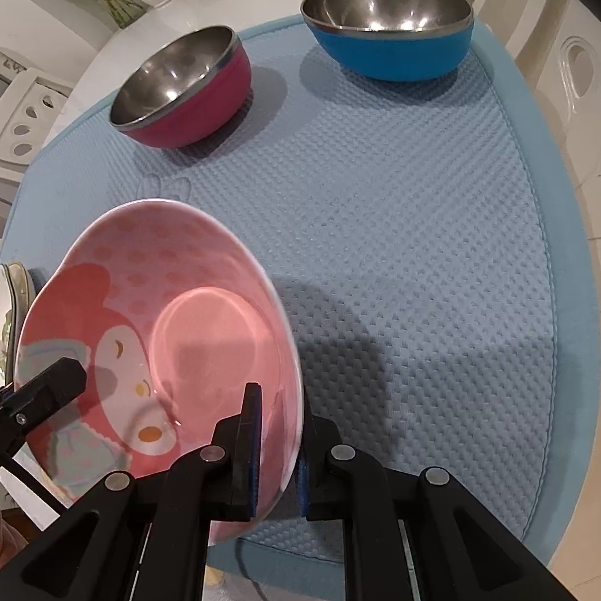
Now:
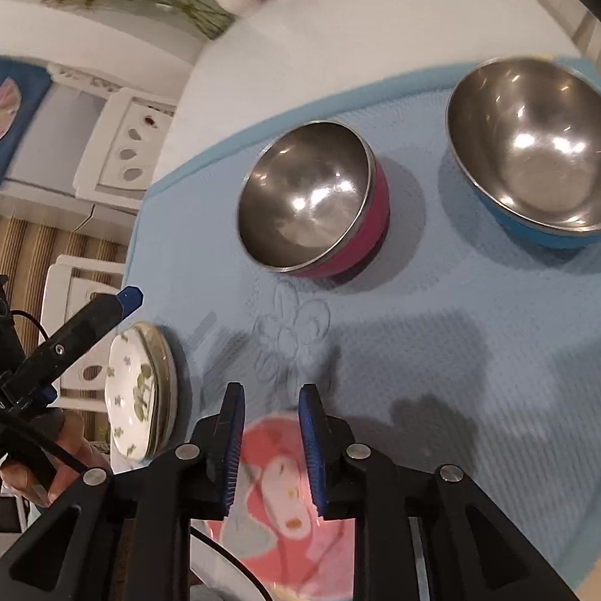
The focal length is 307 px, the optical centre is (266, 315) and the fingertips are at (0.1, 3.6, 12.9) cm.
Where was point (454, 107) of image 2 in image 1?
out of view
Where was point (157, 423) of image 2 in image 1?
[12, 359]
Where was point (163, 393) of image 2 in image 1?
[20, 321]
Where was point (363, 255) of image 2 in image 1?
[223, 121]
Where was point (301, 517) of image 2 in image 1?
[159, 424]
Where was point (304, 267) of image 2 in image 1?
[163, 110]
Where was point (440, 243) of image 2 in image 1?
[300, 105]
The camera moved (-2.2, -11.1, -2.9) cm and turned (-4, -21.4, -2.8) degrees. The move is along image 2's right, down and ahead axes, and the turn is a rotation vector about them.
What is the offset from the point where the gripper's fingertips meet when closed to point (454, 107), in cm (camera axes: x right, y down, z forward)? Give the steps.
Same point in image 1: out of view, so can't triangulate
Estimated depth: about 11.7 cm
Right of the camera: about 10.5 cm
Down from the camera: about -11.6 cm
Offset = (right, down, depth) - fingertips = (10.5, -11.6, 11.7) - (0.1, 3.6, 12.9) = (10.4, -15.2, -1.2) cm
Would the fingertips close on that exact spot? no
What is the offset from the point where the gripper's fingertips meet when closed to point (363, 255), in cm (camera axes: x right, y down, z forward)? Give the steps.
Same point in image 1: (223, 121)
Lens distortion: too large to triangulate
Estimated depth: about 19.3 cm
Right of the camera: about 6.4 cm
Down from the camera: about -4.0 cm
Offset = (right, down, depth) - fingertips = (6.4, -4.0, 19.3) - (0.1, 3.6, 12.9) = (6.3, -7.6, 6.4) cm
Would the fingertips close on that exact spot? no
